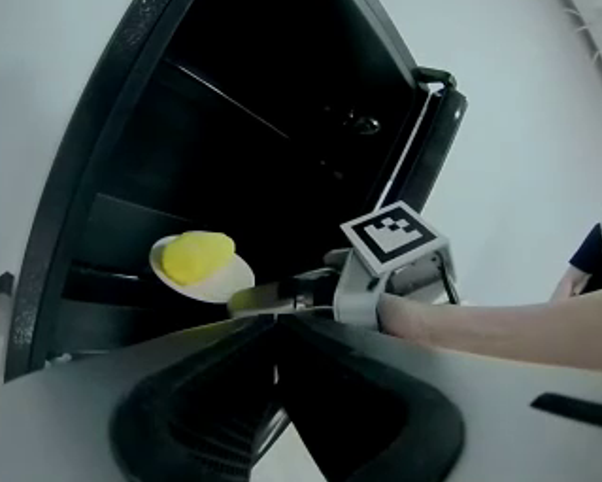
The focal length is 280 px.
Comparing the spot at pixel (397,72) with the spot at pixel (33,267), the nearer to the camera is the spot at pixel (33,267).
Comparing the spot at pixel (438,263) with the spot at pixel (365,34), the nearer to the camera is the spot at pixel (438,263).
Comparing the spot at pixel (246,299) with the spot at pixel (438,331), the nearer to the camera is the spot at pixel (438,331).
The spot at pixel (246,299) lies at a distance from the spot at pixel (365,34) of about thirty-one centimetres.
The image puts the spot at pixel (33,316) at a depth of seventeen centimetres.
